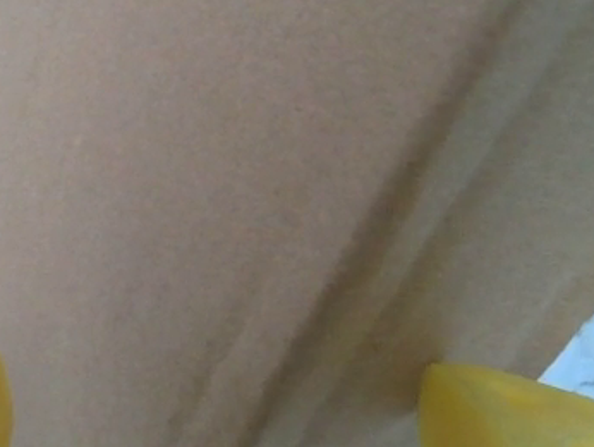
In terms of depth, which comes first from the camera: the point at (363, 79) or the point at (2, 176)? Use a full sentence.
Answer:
Comparing the point at (363, 79) and the point at (2, 176), the smaller distance from the camera belongs to the point at (363, 79).
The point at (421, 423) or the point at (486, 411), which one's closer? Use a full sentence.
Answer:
Of the point at (486, 411) and the point at (421, 423), the one in front from the camera's view is the point at (486, 411).
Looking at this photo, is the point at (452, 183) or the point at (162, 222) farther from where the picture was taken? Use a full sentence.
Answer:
Comparing the point at (162, 222) and the point at (452, 183), the more distant object is the point at (162, 222).
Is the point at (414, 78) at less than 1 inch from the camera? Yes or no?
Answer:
no
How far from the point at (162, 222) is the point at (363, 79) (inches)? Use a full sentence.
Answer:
The distance of the point at (363, 79) from the point at (162, 222) is about 1.5 inches.
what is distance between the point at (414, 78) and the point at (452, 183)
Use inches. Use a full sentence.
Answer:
Measured in 3D, the distance from the point at (414, 78) to the point at (452, 183) is 0.5 inches.
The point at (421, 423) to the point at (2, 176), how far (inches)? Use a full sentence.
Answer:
The distance separating the point at (421, 423) and the point at (2, 176) is roughly 3.7 inches.
